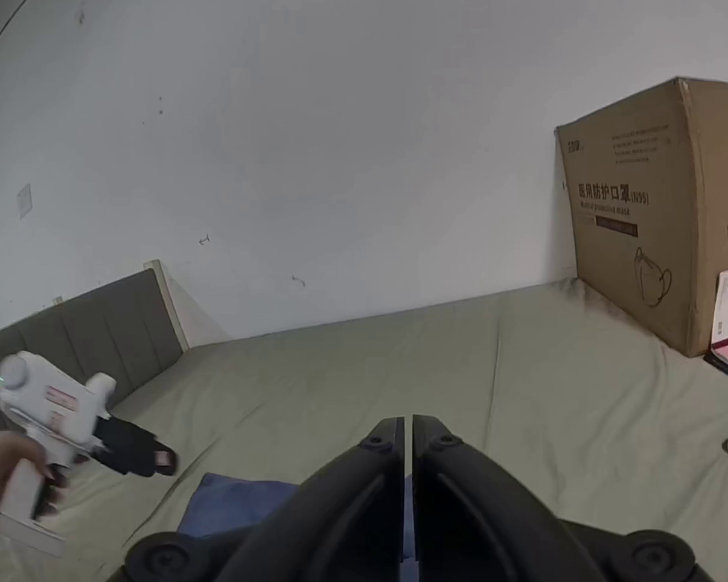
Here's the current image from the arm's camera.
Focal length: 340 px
Q: Find the distance between pixel (x=367, y=277) and the camera. (in cm) Reply in plain English.
A: Pixel (x=367, y=277) appears at a camera distance of 111.6 cm.
Q: Which sits closer to the camera, pixel (x=432, y=275) or pixel (x=558, y=478), in this frame? Reply in plain English.
A: In the comparison between pixel (x=432, y=275) and pixel (x=558, y=478), the closer to the camera is pixel (x=558, y=478).
Q: depth from camera for pixel (x=142, y=299)
(in cm) Reply in plain English.
A: Seen from the camera, pixel (x=142, y=299) lies at a depth of 111.9 cm.
Q: camera to pixel (x=339, y=324) distance pls
(in cm) Reply in plain English.
A: The distance from the camera to pixel (x=339, y=324) is 112.3 cm.
